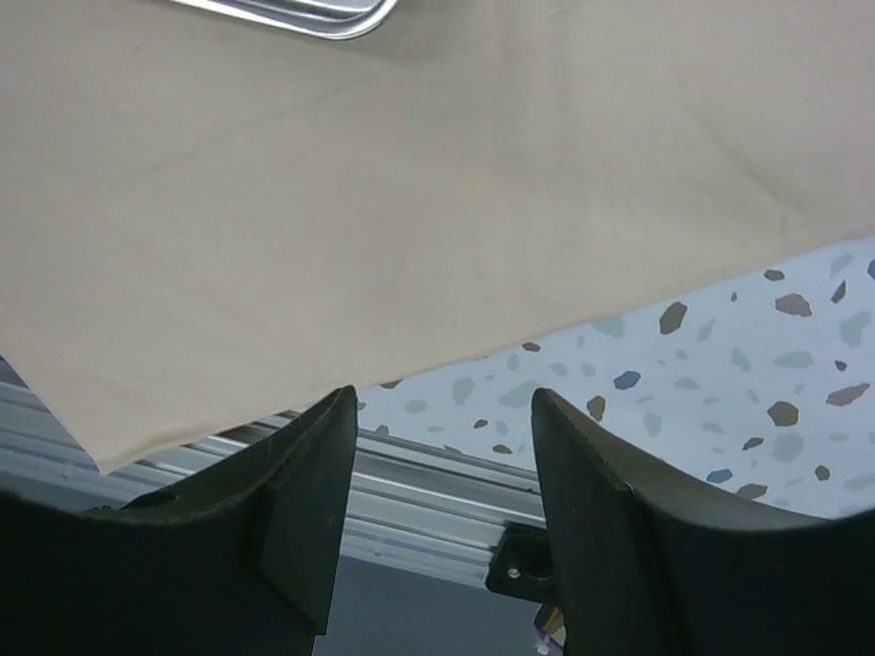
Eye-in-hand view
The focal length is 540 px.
1. Can you tell how far the cloth @ (256, 219) is from the camera?
[A] 45.0 centimeters
[B] 17.6 centimeters
[C] 28.1 centimeters
[D] 72.0 centimeters
C
2. how much left or right till im lined up with the cloth @ (256, 219)
[A] right 10.0 centimeters
[B] left 10.0 centimeters
B
